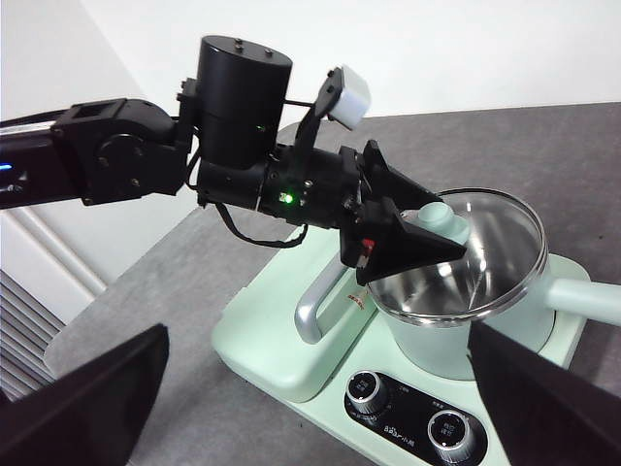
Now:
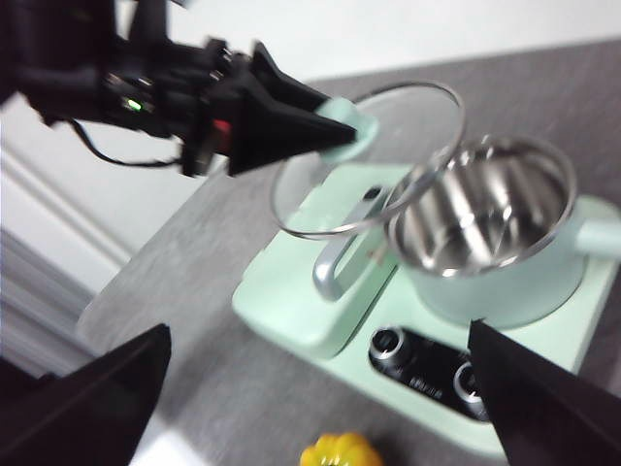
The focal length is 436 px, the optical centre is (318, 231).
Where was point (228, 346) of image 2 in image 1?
[201, 383]
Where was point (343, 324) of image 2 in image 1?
[320, 367]
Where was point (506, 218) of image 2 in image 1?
[481, 272]
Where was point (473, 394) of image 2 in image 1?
[444, 445]
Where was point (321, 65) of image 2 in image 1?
hidden
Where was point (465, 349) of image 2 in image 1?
[439, 395]
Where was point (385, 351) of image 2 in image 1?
[361, 397]
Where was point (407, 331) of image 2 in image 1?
[383, 377]
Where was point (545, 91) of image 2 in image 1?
[522, 150]
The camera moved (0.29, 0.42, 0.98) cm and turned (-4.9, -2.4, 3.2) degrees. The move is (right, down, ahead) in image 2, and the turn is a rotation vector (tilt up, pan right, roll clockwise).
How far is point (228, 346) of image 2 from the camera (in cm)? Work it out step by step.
Match in image 1: (201, 383)
Lens distortion: small
With the camera's turn undone = (201, 383) rotated by (4.9, 2.4, -3.2) degrees = (230, 347)
Shift in x = 230 - 228 = 2 px, too small to triangulate
Depth by eye ≈ 59.4 cm
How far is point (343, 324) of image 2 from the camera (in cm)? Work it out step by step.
Match in image 1: (320, 367)
Lens distortion: small
With the camera's turn undone = (320, 367) rotated by (4.9, 2.4, -3.2) degrees = (344, 326)
Shift in y = 326 - 324 = 2 px, too small to triangulate
Depth by eye ≈ 42.5 cm
